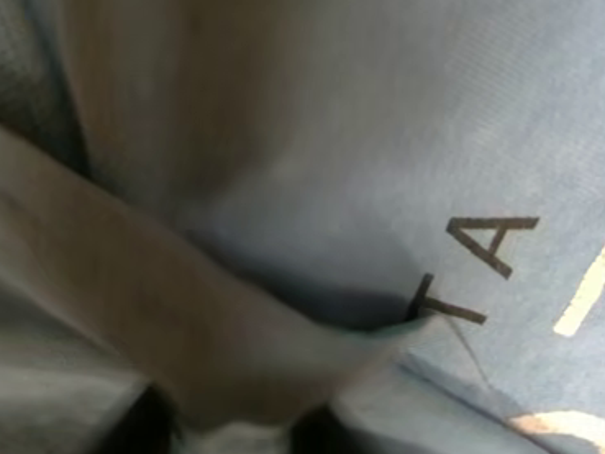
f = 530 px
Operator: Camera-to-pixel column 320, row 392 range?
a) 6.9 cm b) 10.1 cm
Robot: b)
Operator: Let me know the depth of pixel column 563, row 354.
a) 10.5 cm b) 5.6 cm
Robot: a)
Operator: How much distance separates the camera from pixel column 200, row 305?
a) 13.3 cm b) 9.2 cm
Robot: b)
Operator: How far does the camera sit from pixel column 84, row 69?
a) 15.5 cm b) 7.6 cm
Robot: b)
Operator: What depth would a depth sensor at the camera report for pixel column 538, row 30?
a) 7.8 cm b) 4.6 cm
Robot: a)
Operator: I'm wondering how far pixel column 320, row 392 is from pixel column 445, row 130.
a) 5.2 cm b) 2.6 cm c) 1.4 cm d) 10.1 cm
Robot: a)
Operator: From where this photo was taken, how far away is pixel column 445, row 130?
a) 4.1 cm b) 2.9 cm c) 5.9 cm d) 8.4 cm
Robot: d)
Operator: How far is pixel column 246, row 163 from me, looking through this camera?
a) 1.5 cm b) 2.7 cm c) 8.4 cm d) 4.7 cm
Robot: c)
